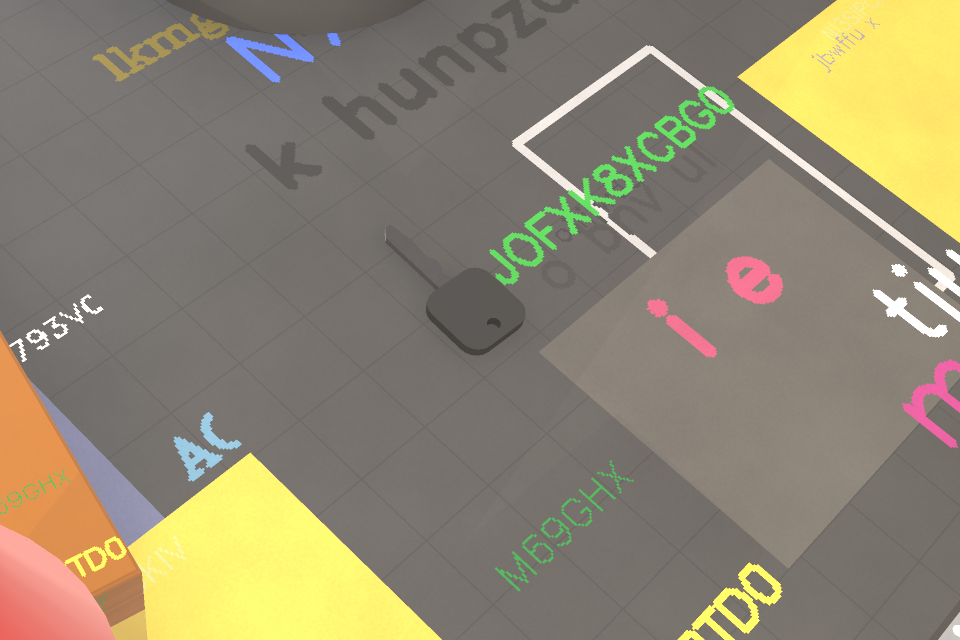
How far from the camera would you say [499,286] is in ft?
1.306

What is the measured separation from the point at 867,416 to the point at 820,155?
0.322 feet

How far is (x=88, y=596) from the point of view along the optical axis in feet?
0.607

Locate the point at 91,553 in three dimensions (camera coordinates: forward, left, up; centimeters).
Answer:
(27.4, 7.6, -4.6)

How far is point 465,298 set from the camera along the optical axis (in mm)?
394

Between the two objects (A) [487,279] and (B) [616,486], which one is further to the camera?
(A) [487,279]

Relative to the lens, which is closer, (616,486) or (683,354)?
(616,486)

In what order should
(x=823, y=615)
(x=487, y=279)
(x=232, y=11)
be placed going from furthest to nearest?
(x=232, y=11)
(x=487, y=279)
(x=823, y=615)

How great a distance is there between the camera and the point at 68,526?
27.7cm

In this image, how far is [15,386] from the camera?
0.959 feet

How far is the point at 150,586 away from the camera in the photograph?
33.4 cm

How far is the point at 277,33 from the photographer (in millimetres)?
439

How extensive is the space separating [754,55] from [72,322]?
0.244 metres

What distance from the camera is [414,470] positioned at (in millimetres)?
364

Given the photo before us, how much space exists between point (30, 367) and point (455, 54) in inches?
6.75

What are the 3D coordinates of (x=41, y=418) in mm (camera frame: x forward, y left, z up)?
(289, 91, -20)

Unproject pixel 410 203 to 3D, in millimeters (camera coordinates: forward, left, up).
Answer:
(414, 21, 34)

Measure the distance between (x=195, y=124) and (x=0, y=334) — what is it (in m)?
0.135

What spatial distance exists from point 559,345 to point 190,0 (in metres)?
0.160

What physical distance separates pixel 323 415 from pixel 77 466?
9.3 cm

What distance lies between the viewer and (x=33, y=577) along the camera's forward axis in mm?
165

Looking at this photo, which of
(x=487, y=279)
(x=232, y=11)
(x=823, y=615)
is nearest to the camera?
(x=823, y=615)

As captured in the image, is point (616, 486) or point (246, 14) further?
point (246, 14)
